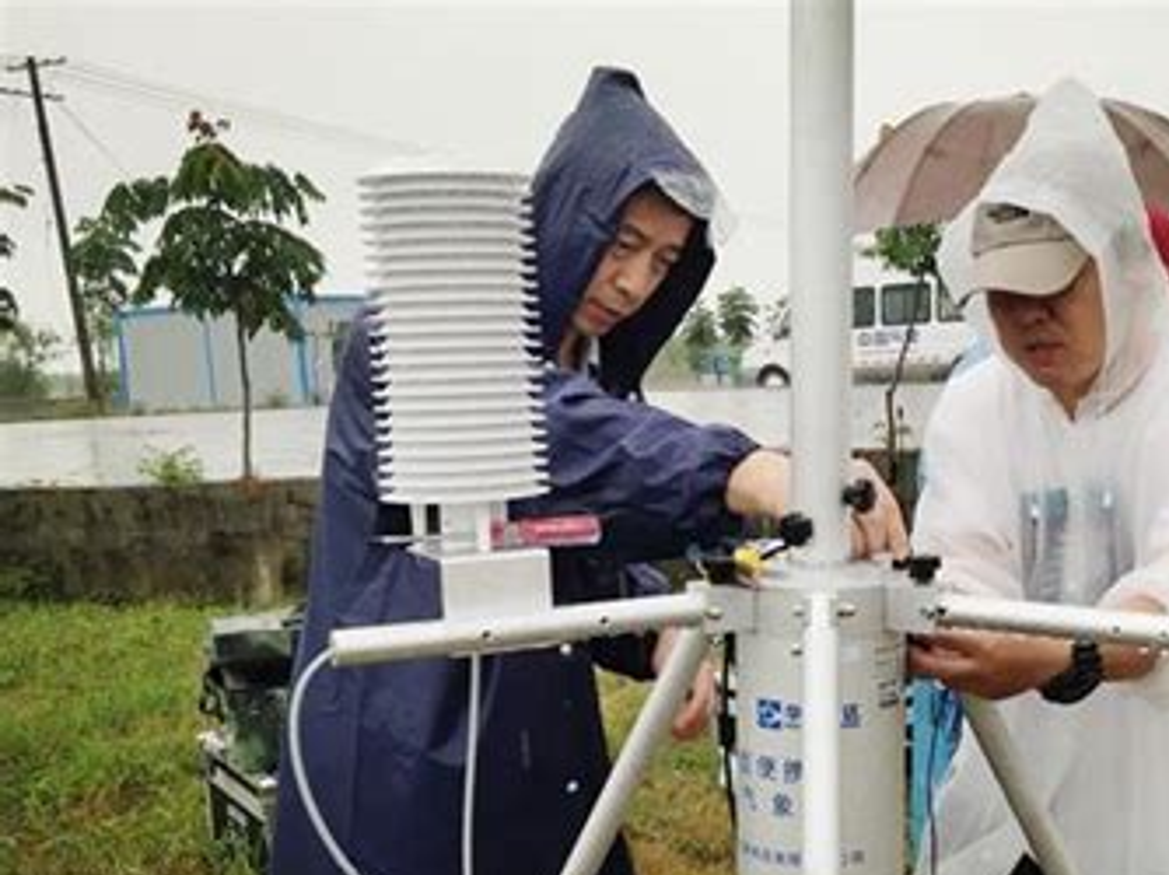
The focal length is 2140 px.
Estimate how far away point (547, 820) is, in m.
2.80
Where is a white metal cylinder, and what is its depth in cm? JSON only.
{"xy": [789, 761], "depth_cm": 222.5}
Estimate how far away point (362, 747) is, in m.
2.71
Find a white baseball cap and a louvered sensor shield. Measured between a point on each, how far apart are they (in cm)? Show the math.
White baseball cap: at (1020, 250), depth ≈ 290.3 cm
Louvered sensor shield: at (453, 348), depth ≈ 218.2 cm
Difference across the image ≈ 67.3 cm
Depth difference = 290.3 − 218.2 = 72.1 cm
Total distance = √(difference across the image² + depth difference²) = √(67.3² + 72.1²) = 98.6 cm
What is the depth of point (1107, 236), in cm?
285.6
